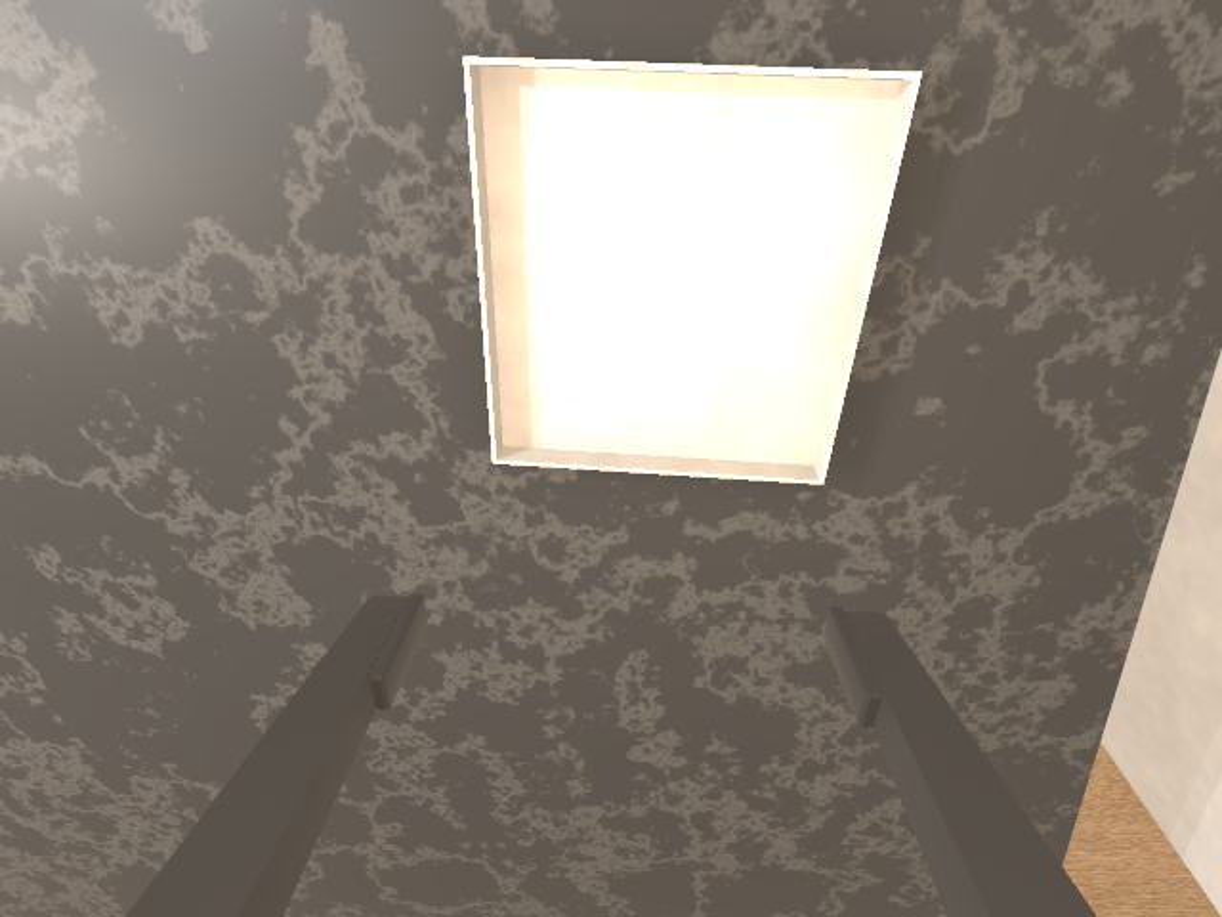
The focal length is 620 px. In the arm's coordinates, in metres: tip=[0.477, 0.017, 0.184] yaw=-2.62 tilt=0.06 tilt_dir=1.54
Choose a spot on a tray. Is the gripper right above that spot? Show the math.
Tray: pixel (676, 258)
Where the gripper would land: (649, 267)
Gap right in the image ≈ 0.014 m
Gap up in the image ≈ 0.005 m
Image right, in the arm's axes = (cos(yaw), sin(yaw)) = (cos(-2.62), sin(-2.62)) = (-0.867, -0.498)
Image up, in the arm's axes = (-sin(yaw), cos(yaw)) = (0.498, -0.867)
Move = gap right × image right + gap up × image up = 0.014 × (-0.867, -0.498) + 0.005 × (0.498, -0.867) = (-0.010, -0.011) m
Goal = tip + move = (0.477, 0.017) + (-0.010, -0.011) = (0.467, 0.006) m
Length of the move = √((-0.010)² + (-0.011)²) = 0.015 m
Lined up (within 0.02 m)? 0.015 < 0.02, so yes
